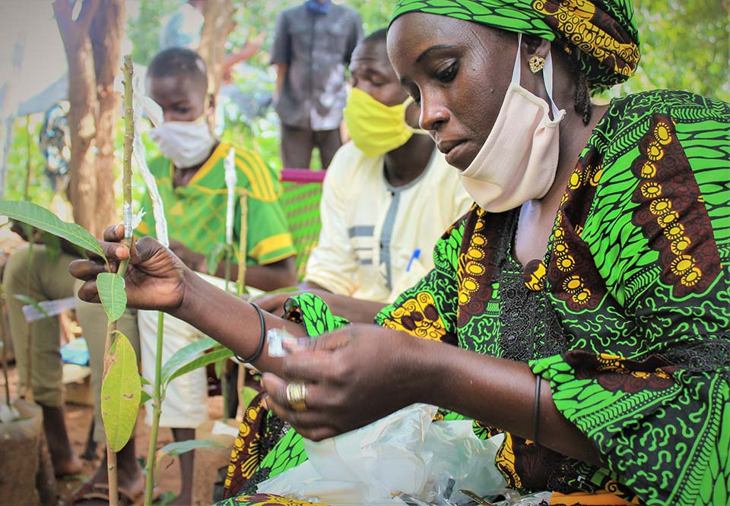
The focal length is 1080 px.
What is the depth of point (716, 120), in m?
1.145
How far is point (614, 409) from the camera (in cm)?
106.4
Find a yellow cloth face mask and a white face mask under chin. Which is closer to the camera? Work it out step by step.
Yellow cloth face mask: pixel (376, 124), depth ≈ 190.0 cm
White face mask under chin: pixel (518, 149), depth ≈ 122.9 cm
Compare the depths: 122.9 < 190.0
Closer: white face mask under chin
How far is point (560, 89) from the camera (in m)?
1.246
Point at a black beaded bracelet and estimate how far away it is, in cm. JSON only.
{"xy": [536, 408], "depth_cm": 108.3}
